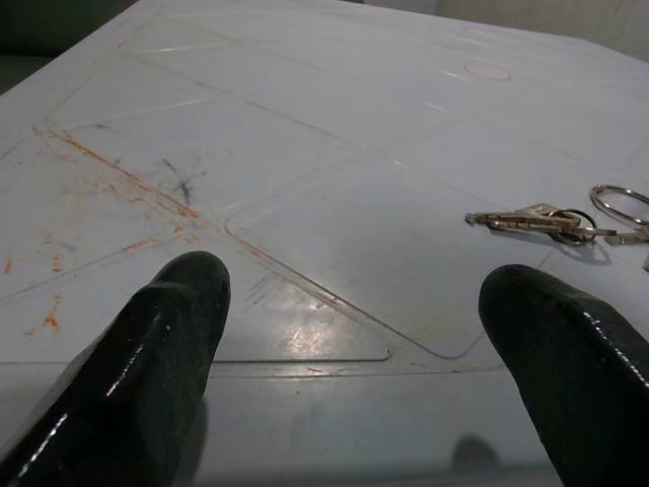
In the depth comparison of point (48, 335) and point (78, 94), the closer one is point (48, 335).
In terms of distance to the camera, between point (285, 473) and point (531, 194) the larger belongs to point (531, 194).
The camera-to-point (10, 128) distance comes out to 197 mm.
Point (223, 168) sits 198 mm from the camera.
